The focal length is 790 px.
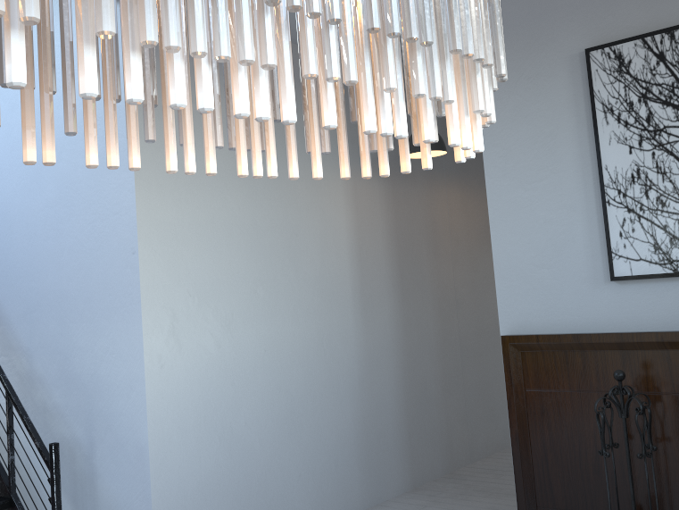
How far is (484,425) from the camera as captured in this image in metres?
7.15

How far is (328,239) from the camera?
5.64 metres

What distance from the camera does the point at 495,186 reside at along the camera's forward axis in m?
4.76

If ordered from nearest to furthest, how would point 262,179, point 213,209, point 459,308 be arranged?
point 213,209
point 262,179
point 459,308

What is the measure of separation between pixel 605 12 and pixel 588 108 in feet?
1.74

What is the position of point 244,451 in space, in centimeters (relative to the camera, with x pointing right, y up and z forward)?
(-57, -118, 482)

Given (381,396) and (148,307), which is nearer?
(148,307)

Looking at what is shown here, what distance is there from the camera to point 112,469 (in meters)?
4.47

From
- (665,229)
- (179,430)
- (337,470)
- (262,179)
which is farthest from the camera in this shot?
(337,470)

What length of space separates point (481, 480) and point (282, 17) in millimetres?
6144

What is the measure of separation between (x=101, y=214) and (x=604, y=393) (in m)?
2.97

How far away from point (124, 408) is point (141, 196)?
1.18 m

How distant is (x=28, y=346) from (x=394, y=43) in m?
4.83

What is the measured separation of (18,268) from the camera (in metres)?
5.09

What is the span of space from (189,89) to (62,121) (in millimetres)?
4291

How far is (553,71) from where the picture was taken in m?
4.52

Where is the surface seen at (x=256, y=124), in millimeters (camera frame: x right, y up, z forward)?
(-94, 147, 885)

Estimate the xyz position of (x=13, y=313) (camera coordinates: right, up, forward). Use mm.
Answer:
(-2138, -381, 5125)

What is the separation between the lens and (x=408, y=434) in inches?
244

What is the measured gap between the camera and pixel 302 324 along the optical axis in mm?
5345

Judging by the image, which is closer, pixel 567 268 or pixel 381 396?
pixel 567 268

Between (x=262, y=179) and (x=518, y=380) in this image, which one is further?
(x=262, y=179)

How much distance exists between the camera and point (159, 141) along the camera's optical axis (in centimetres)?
449
